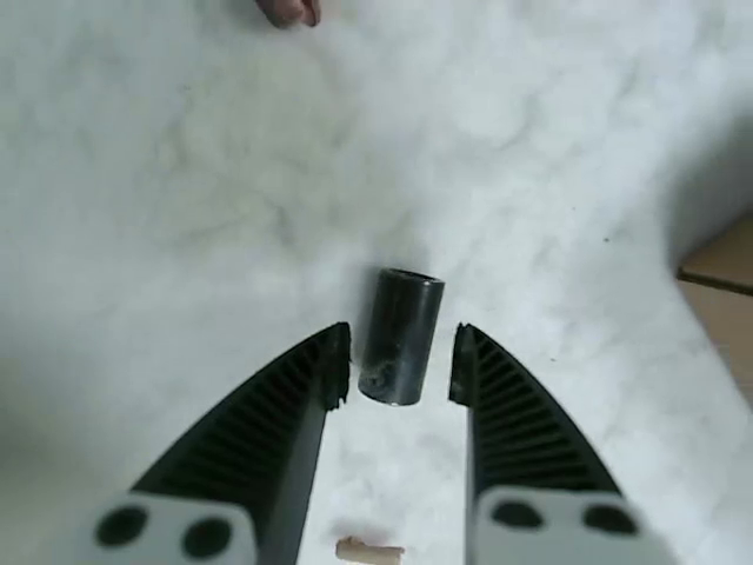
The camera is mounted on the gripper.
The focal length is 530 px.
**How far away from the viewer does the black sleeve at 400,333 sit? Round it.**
Approximately 14 centimeters.

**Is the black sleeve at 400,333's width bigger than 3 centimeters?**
No.

